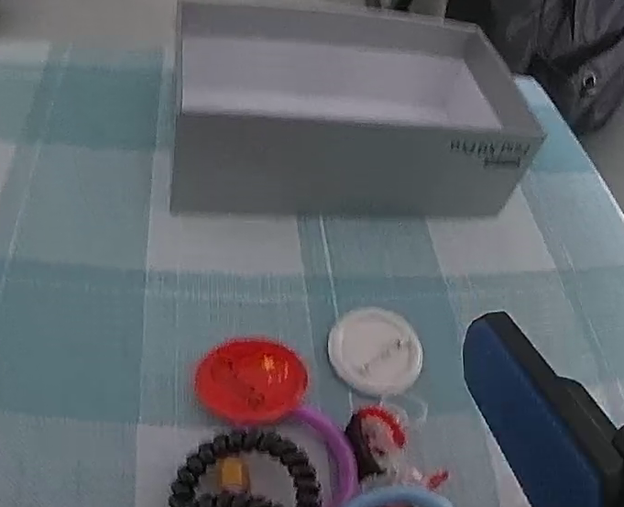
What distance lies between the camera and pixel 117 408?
20.1 centimetres

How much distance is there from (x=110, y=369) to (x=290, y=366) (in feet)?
0.230

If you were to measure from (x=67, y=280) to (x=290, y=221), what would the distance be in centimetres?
11.0

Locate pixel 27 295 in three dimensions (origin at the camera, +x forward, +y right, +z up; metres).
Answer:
(0.217, -0.118, -0.021)

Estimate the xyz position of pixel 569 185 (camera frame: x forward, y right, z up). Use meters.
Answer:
(0.347, 0.172, 0.038)

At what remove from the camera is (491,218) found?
31.2 cm

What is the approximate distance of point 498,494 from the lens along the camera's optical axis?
0.215 metres

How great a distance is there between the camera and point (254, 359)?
22.0 cm

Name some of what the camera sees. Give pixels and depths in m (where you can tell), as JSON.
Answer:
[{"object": "red round badge", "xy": [252, 379], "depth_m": 0.214}, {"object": "purple ring", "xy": [336, 453]}, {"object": "checked tablecloth", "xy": [76, 270], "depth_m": 0.231}, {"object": "white round badge", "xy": [376, 351], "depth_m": 0.243}, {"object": "grey box", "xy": [346, 123], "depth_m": 0.234}]

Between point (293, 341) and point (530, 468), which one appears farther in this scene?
point (293, 341)

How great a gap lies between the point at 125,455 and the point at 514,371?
0.491 ft

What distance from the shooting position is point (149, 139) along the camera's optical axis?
28.8 centimetres

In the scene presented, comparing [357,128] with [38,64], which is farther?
[38,64]

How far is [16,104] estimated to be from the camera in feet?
0.918

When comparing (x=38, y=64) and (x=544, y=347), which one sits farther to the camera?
(x=38, y=64)

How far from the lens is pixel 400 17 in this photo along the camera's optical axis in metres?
0.305

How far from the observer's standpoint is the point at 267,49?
0.304 meters

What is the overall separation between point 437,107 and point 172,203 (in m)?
0.193
